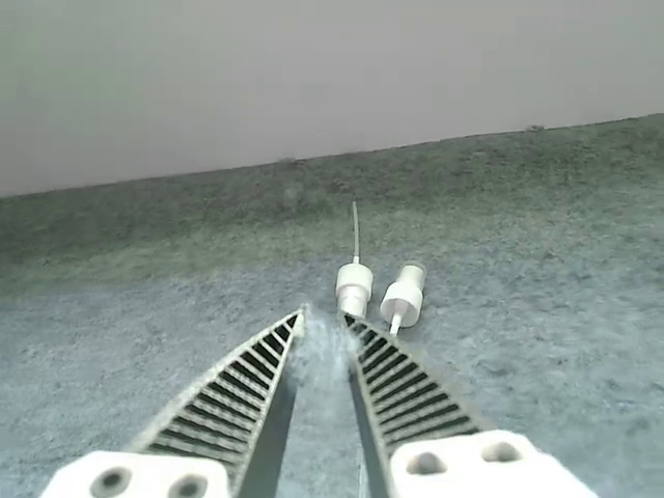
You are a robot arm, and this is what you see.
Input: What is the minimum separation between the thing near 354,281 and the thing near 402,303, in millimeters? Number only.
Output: 9
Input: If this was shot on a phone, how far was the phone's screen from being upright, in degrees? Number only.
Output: 38
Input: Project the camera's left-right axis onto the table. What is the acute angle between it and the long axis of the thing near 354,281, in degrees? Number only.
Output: 84
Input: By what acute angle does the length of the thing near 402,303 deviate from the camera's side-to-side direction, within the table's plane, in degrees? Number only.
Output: 61
